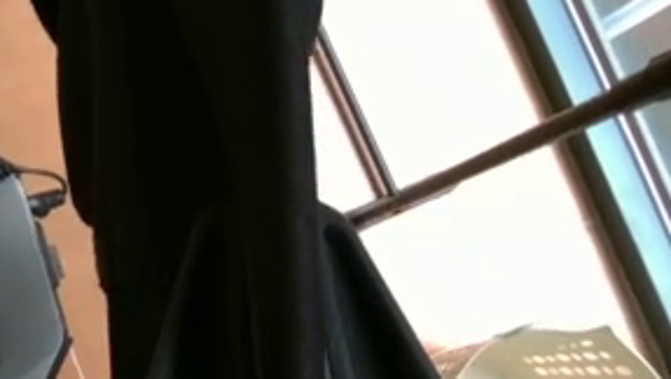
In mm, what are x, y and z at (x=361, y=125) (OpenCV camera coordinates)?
(36, -104, 1289)

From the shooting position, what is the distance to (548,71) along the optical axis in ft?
4.530

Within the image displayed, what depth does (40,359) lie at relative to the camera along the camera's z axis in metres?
0.924

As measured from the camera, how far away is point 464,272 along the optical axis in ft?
4.291

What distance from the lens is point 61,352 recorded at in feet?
3.090

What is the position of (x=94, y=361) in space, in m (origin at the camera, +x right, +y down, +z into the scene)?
(-0.382, 0.272, 1.144)

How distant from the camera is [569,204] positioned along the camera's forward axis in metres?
1.372

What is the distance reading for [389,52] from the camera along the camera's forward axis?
1.330 metres

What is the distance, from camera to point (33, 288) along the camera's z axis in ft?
3.066

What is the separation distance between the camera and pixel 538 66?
139.2 cm

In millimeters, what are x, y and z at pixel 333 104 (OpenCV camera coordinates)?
(-10, -142, 1307)

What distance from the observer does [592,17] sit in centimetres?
141.0
